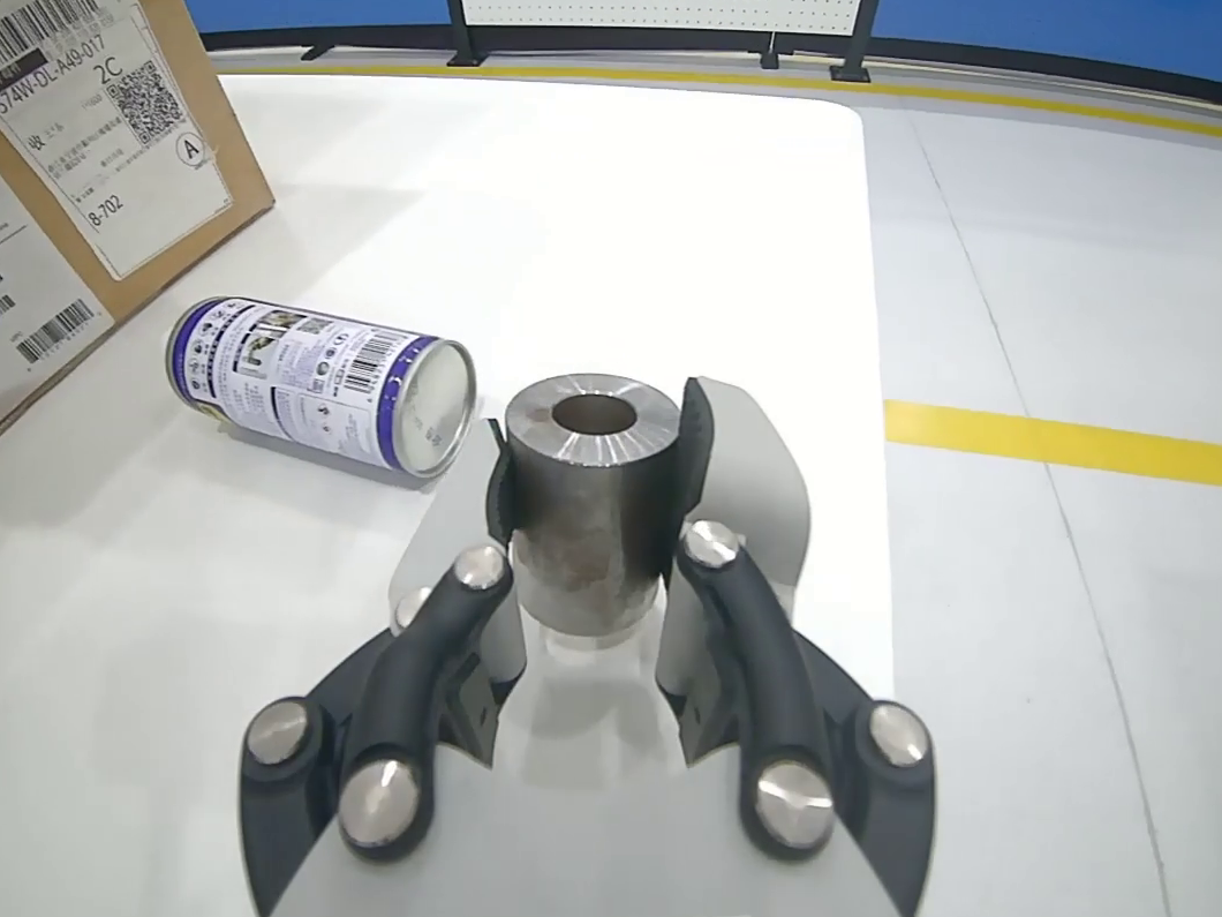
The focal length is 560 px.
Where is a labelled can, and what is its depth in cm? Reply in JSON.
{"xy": [319, 386], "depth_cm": 16.2}
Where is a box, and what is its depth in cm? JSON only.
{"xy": [30, 136], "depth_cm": 19.4}
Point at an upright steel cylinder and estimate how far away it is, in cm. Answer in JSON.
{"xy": [583, 518], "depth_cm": 10.7}
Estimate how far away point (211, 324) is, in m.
0.176
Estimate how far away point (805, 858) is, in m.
0.054
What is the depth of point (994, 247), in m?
1.299
